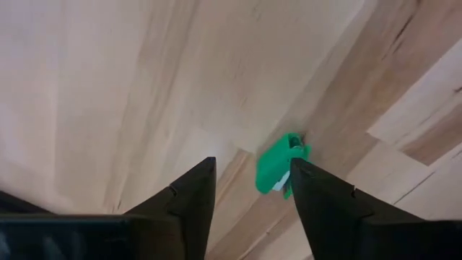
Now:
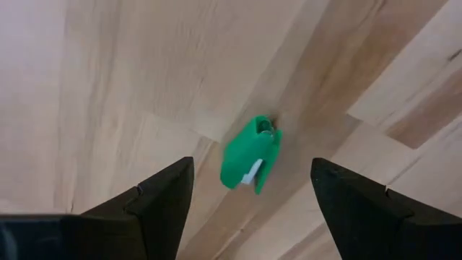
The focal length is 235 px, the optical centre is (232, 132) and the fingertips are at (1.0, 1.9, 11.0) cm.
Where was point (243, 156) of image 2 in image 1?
[275, 166]
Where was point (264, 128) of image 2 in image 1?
[295, 144]
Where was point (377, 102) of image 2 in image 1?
[394, 124]
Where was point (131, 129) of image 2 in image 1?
[179, 140]
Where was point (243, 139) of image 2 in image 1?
[275, 152]
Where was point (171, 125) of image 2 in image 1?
[214, 137]
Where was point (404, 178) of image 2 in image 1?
[418, 190]
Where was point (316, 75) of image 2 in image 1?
[340, 101]
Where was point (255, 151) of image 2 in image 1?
[286, 163]
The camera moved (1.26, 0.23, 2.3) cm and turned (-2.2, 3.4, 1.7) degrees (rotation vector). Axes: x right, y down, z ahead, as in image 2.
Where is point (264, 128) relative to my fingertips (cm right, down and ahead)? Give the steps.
Same point in image 1: (295, 144)
Lens distortion: small
Corrected for the turn = (295, 144) rotated by (2.2, -3.4, -1.7) degrees = (280, 133)
Shift in x = 280 - 264 = 16 px
Pixels from centre = 280 - 232 = 48 px
Depth = (focal length * move right - pixels from centre * move ahead) / shift = (235 * 1.26 - 48 * 2.3) / 16 = (296.1 - 110.4) / 16 = 185.7 / 16 = 11.6 cm
Right of the camera = (x - centre x) * depth / focal length = (264 - 232) * 11.6 / 235 = 1.6 cm
Down from the camera = (y - centre y) * depth / focal length = (128 - 132) * 11.6 / 235 = -0.2 cm
From the fingertips = (right, down, depth) - fingertips = (1.6, -0.2, 11.6) - (1.0, 1.9, 11.0) = (0.6, -2.1, 0.6) cm
Between the fingers? maybe
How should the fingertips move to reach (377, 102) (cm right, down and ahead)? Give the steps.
Same point in image 1: (394, 124)
Lens distortion: small
Corrected for the turn = (394, 124) rotated by (2.2, -3.4, -1.7) degrees = (374, 111)
Shift in y = 111 - 102 = 9 px, too small to triangulate
Depth by eye: about 10.9 cm
Right of the camera = (x - centre x) * depth / focal length = (377 - 232) * 10.9 / 235 = 6.7 cm
Down from the camera = (y - centre y) * depth / focal length = (102 - 132) * 10.9 / 235 = -1.4 cm
From the fingertips = (right, down, depth) - fingertips = (6.7, -1.4, 10.9) - (1.0, 1.9, 11.0) = (5.7, -3.3, -0.1) cm
Between the fingers? no
